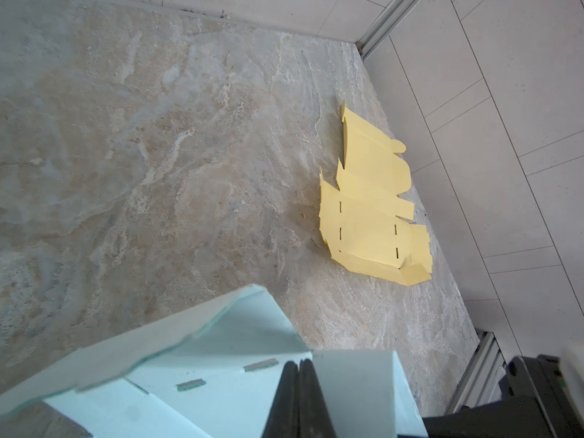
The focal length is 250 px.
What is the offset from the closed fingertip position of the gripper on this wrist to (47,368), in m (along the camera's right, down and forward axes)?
(-0.192, 0.053, 0.098)

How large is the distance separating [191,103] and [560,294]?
74.6cm

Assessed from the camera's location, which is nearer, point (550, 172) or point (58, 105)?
point (58, 105)

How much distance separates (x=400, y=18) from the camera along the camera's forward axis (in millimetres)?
569

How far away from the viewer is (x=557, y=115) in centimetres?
42.6

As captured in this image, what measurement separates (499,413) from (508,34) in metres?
0.59

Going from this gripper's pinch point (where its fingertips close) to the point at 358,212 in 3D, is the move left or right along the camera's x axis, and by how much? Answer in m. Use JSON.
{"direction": "right", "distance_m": 0.117}

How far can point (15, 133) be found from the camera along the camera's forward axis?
9.00 inches

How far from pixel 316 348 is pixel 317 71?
45.9cm

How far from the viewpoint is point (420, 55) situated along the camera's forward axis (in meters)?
0.56

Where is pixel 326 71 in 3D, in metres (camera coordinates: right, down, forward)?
(0.069, -0.273, 0.503)

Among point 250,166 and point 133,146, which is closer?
point 133,146

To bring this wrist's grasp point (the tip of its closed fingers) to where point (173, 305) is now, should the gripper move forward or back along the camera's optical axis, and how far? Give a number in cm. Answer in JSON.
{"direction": "forward", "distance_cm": 16.1}

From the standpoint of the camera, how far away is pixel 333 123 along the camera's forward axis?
0.47 metres

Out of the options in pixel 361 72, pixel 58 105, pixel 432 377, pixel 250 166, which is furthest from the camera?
pixel 361 72

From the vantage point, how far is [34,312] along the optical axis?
200 millimetres

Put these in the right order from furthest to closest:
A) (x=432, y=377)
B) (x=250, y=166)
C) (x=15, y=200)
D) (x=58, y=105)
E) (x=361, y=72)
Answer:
1. (x=361, y=72)
2. (x=432, y=377)
3. (x=250, y=166)
4. (x=58, y=105)
5. (x=15, y=200)

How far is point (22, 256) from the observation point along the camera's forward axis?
20.7cm

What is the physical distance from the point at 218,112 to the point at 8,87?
19.2 cm

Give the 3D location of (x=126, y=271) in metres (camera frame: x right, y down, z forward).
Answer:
(-0.160, 0.048, 0.240)

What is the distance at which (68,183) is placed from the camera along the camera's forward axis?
0.780 feet

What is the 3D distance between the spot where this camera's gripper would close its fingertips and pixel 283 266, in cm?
24.0

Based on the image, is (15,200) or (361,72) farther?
(361,72)

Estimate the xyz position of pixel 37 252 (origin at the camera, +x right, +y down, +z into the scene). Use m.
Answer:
(-0.216, 0.027, 0.212)

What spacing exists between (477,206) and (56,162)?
71.4 centimetres

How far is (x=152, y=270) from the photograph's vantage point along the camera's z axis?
0.824ft

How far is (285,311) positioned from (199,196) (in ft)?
0.56
